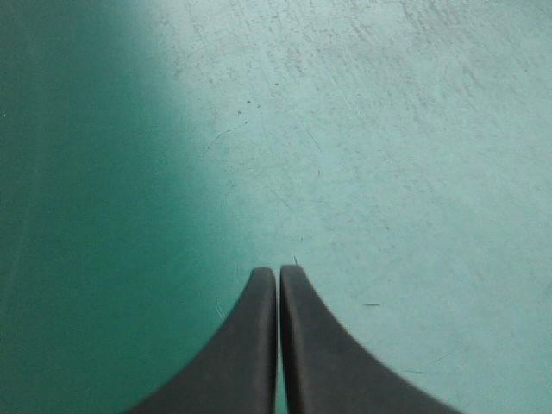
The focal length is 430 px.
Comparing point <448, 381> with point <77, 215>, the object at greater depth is point <77, 215>.
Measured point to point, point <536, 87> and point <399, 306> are 215 millimeters apart.
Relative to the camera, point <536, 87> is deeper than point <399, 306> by 87 millimeters.
